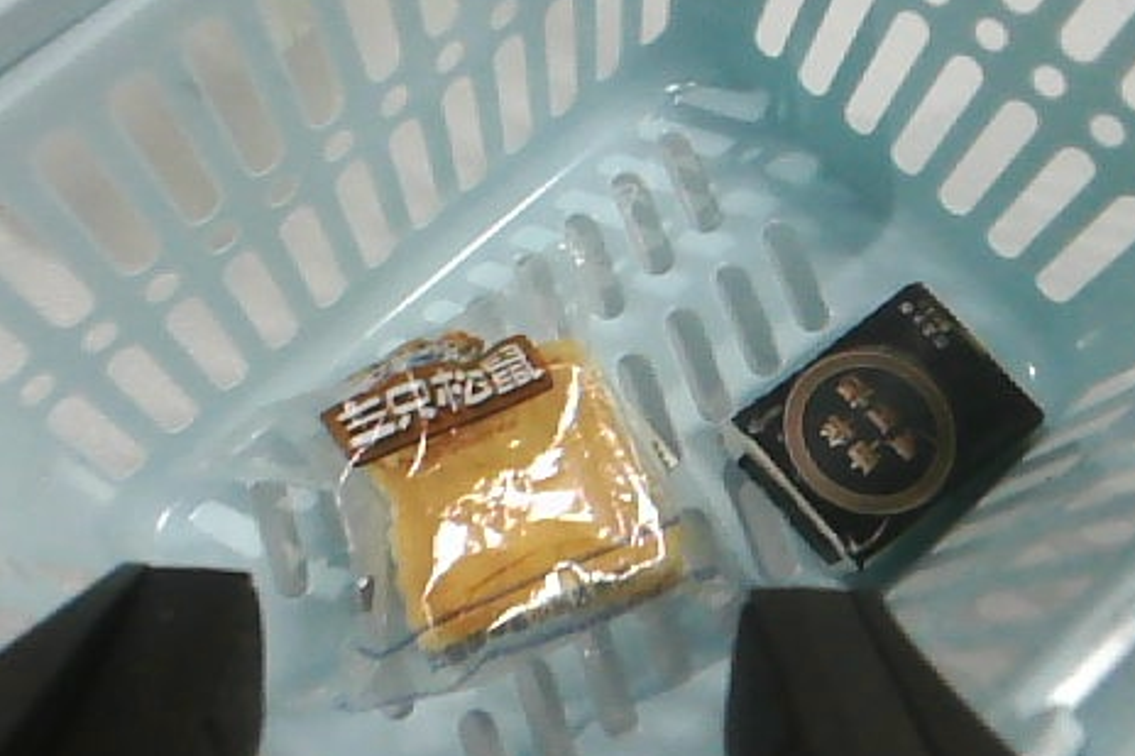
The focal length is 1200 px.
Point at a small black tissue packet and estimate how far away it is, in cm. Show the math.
Location: (906, 412)
Edges: (781, 508), (986, 354)
Apparent span = sqrt((986 - 781)**2 + (508 - 354)**2) = 256 px
Real span ~ 7.4 cm
Distance = focal length * real span / apparent span = 1200 * 7.4 / 256 = 34.7 cm
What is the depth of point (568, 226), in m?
0.392
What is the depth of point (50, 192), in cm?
24.7
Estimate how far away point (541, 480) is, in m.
0.316
